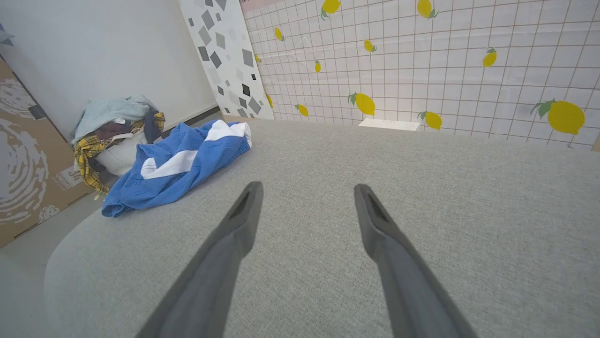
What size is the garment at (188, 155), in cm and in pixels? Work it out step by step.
Real size ≈ 25.1 cm
Endpoints: (106, 198), (248, 125)
Size in the image = √((248 - 106)² + (198 - 125)²) = 160 px
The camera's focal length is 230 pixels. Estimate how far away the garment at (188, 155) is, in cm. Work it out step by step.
Distance from the camera = focal length × real size / size in the image = 230 × 25.1 / 160 = 36.1 cm
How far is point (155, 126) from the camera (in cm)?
129.5
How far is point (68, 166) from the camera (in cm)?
123.5
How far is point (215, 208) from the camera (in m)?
0.31
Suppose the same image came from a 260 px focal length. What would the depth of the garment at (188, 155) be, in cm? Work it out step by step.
Distance from the camera = focal length × real size / size in the image = 260 × 25.1 / 160 = 40.8 cm
